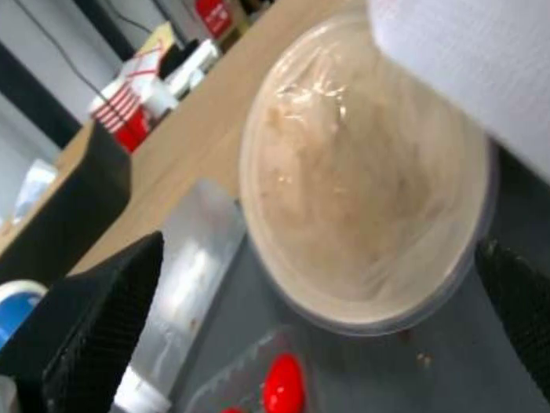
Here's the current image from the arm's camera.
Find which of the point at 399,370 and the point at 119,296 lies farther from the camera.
point at 399,370
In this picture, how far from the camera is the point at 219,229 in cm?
33
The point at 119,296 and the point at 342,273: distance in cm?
15
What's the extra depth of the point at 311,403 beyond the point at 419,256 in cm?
5
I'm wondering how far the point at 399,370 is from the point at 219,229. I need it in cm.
17
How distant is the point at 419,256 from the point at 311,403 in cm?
10
